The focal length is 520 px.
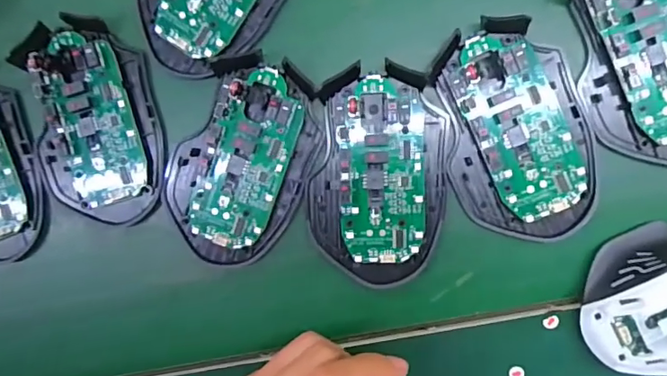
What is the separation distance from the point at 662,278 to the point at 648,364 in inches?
1.87

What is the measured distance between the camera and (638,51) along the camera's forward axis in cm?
26.1

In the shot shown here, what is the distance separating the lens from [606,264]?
26.6 centimetres

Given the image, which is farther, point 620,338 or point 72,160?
point 72,160

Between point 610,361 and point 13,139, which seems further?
point 13,139

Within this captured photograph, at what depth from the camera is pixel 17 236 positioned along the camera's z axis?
301 millimetres

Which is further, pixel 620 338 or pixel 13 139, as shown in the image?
pixel 13 139

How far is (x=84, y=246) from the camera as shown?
0.982 feet

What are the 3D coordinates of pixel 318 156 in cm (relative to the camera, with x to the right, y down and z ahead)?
(-0.8, -1.8, 28.6)

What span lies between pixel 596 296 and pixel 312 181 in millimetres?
160

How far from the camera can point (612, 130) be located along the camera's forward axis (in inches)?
10.71

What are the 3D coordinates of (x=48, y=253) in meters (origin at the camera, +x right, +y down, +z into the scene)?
(-0.170, 0.039, 0.308)

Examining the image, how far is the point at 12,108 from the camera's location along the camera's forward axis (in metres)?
0.301

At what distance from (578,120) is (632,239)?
6.8 cm

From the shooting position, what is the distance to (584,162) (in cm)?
27.2

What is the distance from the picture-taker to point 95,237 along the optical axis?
0.296m

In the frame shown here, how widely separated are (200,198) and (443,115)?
5.52 inches

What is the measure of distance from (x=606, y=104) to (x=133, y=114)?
0.843 feet

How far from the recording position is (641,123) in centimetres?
26.5

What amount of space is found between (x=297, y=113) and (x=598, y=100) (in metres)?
0.159

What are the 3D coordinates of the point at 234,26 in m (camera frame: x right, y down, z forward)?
(-0.054, -0.088, 0.280)
